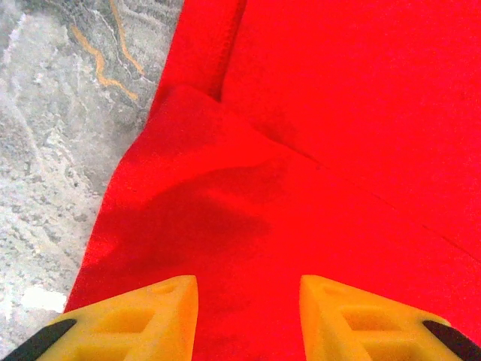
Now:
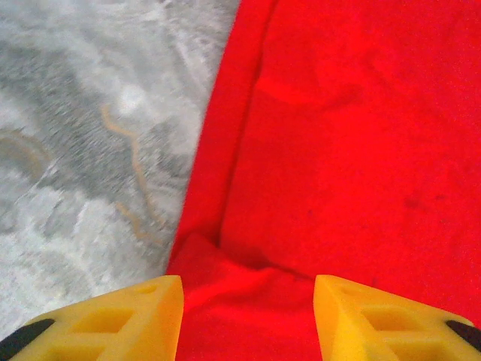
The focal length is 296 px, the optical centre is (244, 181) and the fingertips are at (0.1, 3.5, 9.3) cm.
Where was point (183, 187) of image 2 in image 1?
[173, 20]
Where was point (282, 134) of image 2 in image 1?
out of view
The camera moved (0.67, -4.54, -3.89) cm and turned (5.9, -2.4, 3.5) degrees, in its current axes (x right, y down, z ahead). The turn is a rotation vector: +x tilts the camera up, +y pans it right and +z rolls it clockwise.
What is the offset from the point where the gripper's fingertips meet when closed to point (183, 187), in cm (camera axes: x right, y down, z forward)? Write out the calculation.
Same point in image 1: (173, 20)
Lens distortion: small
Corrected for the turn = (173, 20) rotated by (-5.9, 2.4, -3.5) degrees = (181, 63)
Disparity in y = 63 - 187 = -124 px
Pixels from centre = 63 - 181 = -118 px
Depth = (focal length * move down - pixels from centre * move ahead) / disparity = (296 * (-4.54) - (-118) * (-3.89)) / (-124) = (-1343.84 - 459.02) / (-124) = -1802.86 / (-124) = 14.5 cm
Right of the camera = (x - centre x) * depth / focal length = (183 - 244) * 14.5 / 296 = -3.0 cm
Down from the camera = (y - centre y) * depth / focal length = (187 - 181) * 14.5 / 296 = 0.3 cm
From the fingertips = (right, down, depth) - fingertips = (-3.0, 0.3, 14.5) - (0.1, 3.5, 9.3) = (-3.1, -3.2, 5.2) cm
Between the fingers? no
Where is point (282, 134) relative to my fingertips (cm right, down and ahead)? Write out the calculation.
Same point in image 1: out of view, so can't triangulate
Depth ≈ 15.4 cm
Right of the camera = (x - centre x) * depth / focal length = (282 - 244) * 15.4 / 296 = 2.0 cm
Down from the camera = (y - centre y) * depth / focal length = (134 - 181) * 15.4 / 296 = -2.4 cm
From the fingertips = (right, down, depth) - fingertips = (2.0, -2.4, 15.4) - (0.1, 3.5, 9.3) = (1.9, -5.9, 6.1) cm
Between the fingers? no
